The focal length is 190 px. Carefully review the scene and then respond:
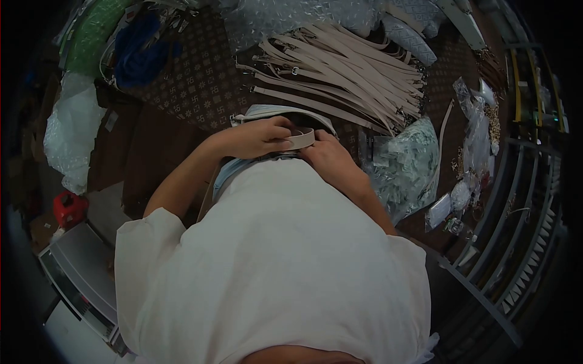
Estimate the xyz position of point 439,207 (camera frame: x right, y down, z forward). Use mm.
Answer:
(604, 102, 574)

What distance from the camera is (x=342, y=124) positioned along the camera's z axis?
52.2cm

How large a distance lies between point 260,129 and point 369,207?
216 mm

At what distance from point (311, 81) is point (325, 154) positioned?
0.905 feet

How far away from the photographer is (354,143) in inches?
20.44

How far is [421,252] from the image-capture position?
0.240 metres

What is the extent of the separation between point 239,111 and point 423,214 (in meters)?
0.749

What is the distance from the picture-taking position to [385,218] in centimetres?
31.6

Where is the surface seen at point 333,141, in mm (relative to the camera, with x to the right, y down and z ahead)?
(75, -74, 321)

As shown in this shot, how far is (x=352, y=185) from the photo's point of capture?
28.8cm

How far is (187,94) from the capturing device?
0.446m

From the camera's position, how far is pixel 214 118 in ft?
1.554

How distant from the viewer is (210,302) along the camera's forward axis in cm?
11.6

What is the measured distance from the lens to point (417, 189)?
49.3cm

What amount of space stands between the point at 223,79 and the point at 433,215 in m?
0.893

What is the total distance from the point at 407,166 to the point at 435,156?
0.456ft

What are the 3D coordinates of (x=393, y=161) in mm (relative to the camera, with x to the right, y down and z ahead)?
(301, -62, 488)

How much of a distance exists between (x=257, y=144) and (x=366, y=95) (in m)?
0.378
